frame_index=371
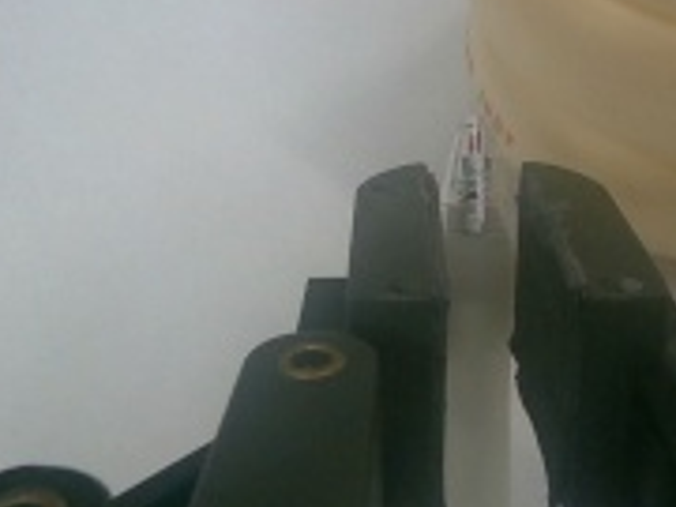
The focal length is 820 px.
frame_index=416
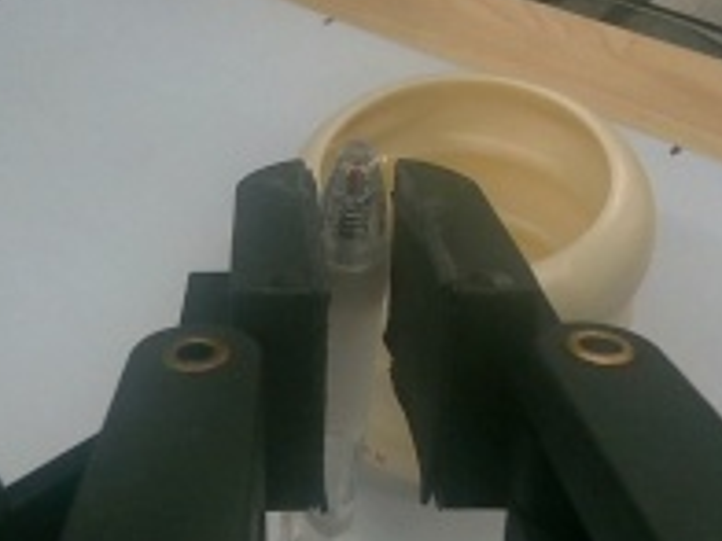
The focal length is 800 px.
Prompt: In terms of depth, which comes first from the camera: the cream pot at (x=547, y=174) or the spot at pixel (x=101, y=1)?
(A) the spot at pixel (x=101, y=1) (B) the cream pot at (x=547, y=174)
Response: B

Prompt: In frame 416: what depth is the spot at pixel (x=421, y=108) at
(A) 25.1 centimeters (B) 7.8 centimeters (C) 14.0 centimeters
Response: A

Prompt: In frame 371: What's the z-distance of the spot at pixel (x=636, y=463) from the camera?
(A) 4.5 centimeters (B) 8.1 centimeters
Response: B

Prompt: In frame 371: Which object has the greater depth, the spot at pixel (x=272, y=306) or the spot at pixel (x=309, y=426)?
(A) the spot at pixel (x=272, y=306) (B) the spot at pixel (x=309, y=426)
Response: A

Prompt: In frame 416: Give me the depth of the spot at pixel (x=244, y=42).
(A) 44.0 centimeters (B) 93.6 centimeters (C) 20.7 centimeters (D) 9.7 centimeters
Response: A

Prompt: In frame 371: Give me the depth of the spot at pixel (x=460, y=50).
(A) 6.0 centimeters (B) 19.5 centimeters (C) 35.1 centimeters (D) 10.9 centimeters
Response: B

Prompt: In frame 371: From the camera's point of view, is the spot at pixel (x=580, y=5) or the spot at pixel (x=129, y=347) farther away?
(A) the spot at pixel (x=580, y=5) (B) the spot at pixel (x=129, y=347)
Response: B

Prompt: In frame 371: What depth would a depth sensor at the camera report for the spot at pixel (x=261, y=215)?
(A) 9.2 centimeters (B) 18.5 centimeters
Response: B

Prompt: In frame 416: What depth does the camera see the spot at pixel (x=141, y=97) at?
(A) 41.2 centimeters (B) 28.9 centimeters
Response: A

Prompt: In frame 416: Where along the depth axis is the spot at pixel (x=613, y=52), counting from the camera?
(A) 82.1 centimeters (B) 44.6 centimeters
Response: B

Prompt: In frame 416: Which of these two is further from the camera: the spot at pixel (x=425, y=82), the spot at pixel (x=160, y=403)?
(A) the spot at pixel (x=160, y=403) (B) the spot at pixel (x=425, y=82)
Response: B

